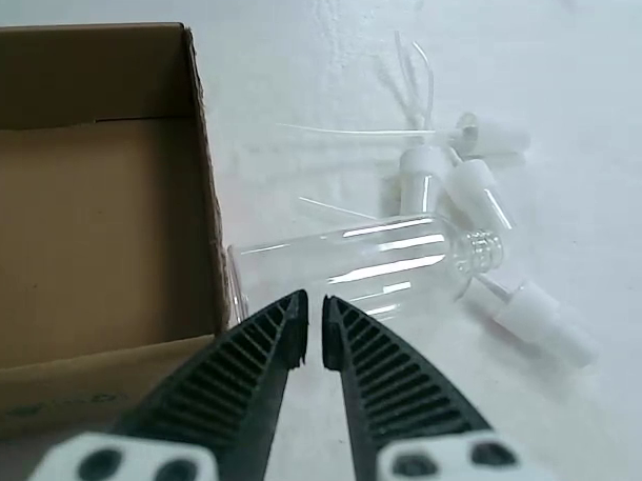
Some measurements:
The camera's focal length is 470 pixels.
the point at (332, 114) distance from viewpoint - 27.2 cm
the point at (186, 244) z-depth - 21.4 cm
the loose spray tops near (467, 178) / the point at (429, 171) distance - 2.0 cm
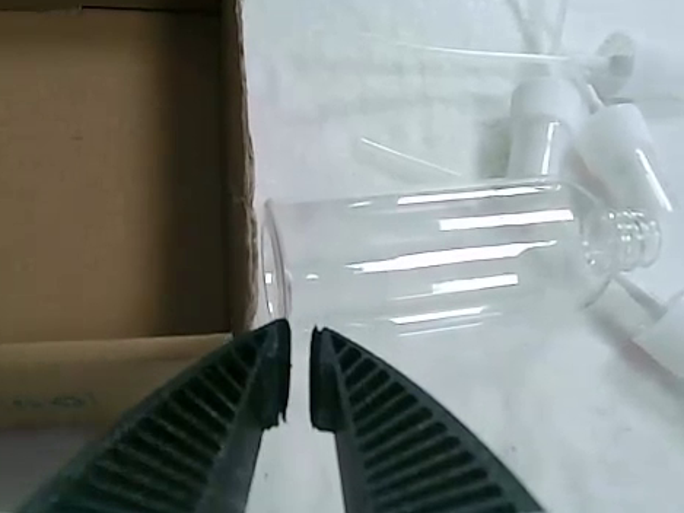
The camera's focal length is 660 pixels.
the box wall near (241, 117) distance from viewpoint - 15.5 cm
the capless bottle near (433, 264) z-depth - 20.9 cm
the point at (498, 124) / the capless bottle near (433, 264) distance - 6.5 cm
